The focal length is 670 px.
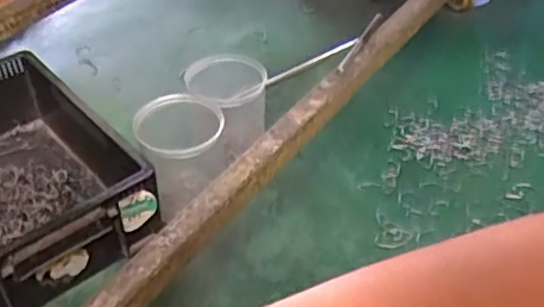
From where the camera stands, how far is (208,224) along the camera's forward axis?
0.63 meters

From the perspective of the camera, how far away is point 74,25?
121.1 cm

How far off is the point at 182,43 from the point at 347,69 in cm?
46.9

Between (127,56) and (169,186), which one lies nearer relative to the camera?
(169,186)

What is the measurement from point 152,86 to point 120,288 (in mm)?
604

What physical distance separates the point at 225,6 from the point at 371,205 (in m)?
0.57

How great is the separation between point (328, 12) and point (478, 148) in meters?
0.44

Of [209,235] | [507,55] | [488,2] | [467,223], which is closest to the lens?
[209,235]

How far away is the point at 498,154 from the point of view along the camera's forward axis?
0.92 meters

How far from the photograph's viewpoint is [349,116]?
0.97 meters

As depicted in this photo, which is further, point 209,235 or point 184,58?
point 184,58

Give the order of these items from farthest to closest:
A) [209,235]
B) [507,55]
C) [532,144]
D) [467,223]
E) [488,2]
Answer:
[488,2] → [507,55] → [532,144] → [467,223] → [209,235]

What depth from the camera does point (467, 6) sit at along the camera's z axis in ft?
4.09

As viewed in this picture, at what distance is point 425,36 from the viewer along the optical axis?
45.55 inches

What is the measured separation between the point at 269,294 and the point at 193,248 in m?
0.20

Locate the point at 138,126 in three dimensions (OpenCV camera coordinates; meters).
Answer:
(-0.167, -0.033, 0.829)

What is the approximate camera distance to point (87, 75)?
1.13 metres

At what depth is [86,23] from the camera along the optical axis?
3.976 feet

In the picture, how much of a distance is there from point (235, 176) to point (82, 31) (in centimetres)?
65.7

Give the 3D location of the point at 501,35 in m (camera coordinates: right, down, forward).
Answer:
(0.407, -0.209, 1.171)

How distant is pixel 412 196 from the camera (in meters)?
0.87

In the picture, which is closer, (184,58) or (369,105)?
(369,105)

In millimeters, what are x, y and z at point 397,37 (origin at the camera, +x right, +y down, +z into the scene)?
(168, -156, 889)
